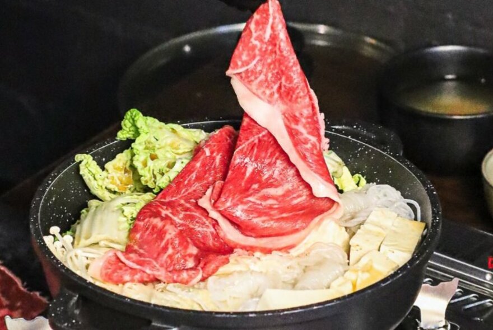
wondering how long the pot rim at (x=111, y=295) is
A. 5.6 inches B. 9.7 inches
B

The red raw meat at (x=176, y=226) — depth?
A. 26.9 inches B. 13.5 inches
A

